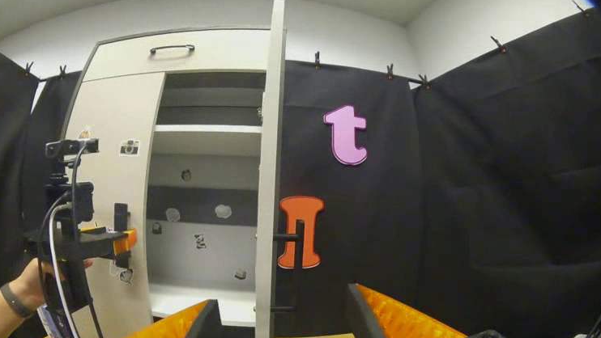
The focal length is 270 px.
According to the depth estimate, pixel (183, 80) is 17.2 in from the camera.
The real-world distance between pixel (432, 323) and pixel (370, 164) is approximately 28.9 in.
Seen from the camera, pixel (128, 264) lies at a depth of 11.8 in.
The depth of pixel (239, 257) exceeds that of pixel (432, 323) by 20.8 in.
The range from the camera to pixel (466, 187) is 30.8 in.
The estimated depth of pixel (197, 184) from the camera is 24.4 in.
